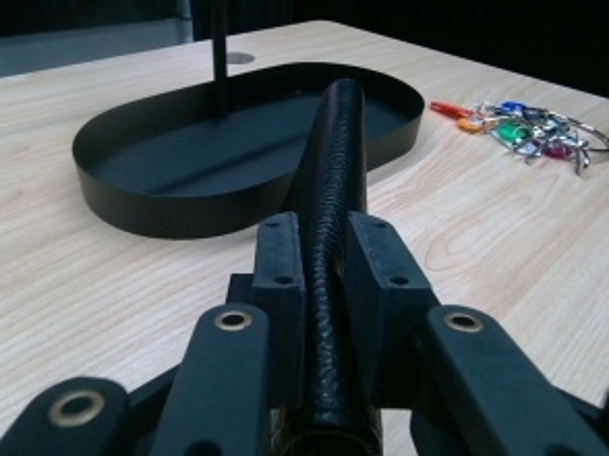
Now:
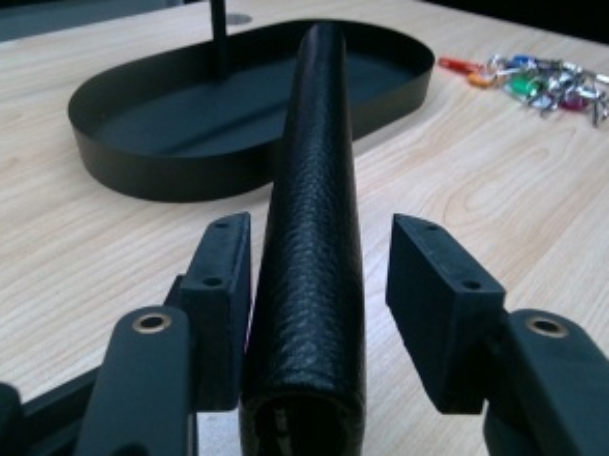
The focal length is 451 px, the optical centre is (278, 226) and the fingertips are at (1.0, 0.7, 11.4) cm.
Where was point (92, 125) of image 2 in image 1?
[93, 161]
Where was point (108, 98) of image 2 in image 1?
[111, 134]
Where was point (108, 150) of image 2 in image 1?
[107, 186]
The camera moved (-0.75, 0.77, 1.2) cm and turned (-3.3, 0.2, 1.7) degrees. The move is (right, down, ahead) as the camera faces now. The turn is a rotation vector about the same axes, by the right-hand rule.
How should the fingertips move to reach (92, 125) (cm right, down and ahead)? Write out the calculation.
Match in image 1: (93, 161)
Lens distortion: small
Without the rotation = (93, 161) rotated by (3.3, -0.2, -1.7) degrees = (87, 140)
Disparity in y = 140 − 125 = 15 px
Pixels from centre = 140 − 226 = -86 px
Depth = (focal length × move down − pixels from centre × move ahead) ÷ disparity = (451 × 0.77 − (-86) × 1.2) ÷ 15 = (347.27 − (-103.2)) ÷ 15 = 450.47 ÷ 15 = 30.0 cm
Right of the camera = (x − centre x) × depth ÷ focal length = (92 − 278) × 30.0 ÷ 451 = -12.4 cm
Down from the camera = (y − centre y) × depth ÷ focal length = (125 − 226) × 30.0 ÷ 451 = -6.7 cm
From the fingertips = (right, down, depth) − fingertips = (-12.4, -6.7, 30.0) − (1.0, 0.7, 11.4) = (-13.4, -7.4, 18.6) cm
Between the fingers? no
